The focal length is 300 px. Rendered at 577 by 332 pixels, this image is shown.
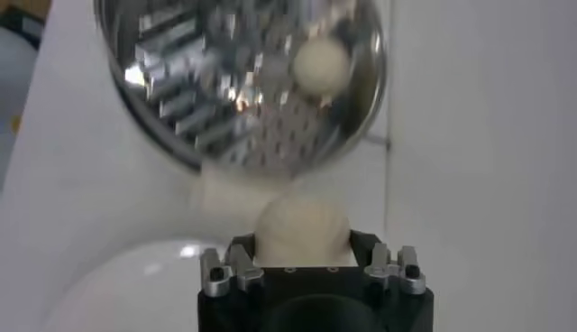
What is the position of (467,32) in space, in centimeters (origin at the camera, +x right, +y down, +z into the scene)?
(29.5, -23.0, 49.7)

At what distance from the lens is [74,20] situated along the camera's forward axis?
0.43m

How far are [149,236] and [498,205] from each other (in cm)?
48.9

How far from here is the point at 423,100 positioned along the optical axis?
1.823ft

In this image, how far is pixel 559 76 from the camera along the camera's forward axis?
36.8 cm

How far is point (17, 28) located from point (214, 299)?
4.326 ft

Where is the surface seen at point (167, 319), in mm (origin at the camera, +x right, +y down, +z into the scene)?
(-174, 210, 416)

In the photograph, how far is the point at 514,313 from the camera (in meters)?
0.36

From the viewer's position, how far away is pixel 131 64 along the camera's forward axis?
30.3cm

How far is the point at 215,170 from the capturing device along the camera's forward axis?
27.8cm

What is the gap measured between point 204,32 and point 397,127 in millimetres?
416

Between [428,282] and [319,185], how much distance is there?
23.9cm

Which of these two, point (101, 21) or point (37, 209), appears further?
point (37, 209)

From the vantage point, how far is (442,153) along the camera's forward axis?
0.50m

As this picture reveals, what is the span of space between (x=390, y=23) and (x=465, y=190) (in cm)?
40.7

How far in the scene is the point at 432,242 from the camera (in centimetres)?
49.0

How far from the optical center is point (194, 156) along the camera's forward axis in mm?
311

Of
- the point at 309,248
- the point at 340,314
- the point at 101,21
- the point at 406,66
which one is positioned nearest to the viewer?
the point at 340,314

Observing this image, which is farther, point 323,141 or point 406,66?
point 406,66

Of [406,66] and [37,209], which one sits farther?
[406,66]

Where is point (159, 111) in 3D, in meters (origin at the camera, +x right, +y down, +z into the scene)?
(-0.138, -0.060, 0.310)

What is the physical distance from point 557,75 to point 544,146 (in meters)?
0.09

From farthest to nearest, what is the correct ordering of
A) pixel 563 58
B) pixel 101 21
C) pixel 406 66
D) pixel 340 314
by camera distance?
pixel 406 66
pixel 563 58
pixel 101 21
pixel 340 314
